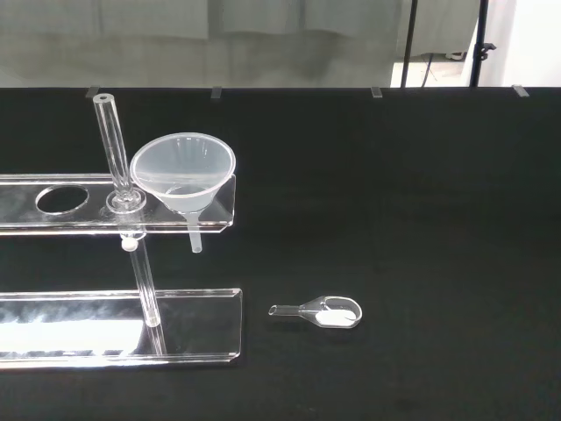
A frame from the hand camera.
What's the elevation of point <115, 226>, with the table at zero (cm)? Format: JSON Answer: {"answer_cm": 17.9}
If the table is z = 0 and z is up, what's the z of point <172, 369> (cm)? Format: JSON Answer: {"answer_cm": 0.0}
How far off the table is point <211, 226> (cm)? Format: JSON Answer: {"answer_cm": 18.1}
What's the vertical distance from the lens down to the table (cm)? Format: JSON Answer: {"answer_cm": 49.3}
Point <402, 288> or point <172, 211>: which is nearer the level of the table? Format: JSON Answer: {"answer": "point <402, 288>"}
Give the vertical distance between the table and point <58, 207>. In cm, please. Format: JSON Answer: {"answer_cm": 16.8}
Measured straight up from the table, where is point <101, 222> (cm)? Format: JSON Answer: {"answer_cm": 18.2}
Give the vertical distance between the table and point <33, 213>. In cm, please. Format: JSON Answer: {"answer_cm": 18.2}
